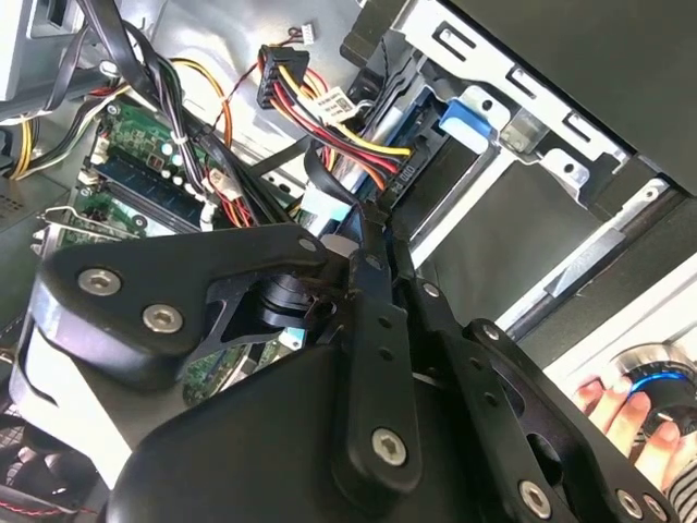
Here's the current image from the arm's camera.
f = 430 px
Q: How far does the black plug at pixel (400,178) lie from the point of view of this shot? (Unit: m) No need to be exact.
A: 0.15 m
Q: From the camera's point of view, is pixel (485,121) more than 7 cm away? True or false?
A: true
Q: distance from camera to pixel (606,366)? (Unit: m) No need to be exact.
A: 0.39 m
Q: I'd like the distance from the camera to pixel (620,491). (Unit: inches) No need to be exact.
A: 3 in
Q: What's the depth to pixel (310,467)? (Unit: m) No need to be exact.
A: 0.06 m
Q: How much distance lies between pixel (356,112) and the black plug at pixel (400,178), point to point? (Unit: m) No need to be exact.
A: 0.04 m
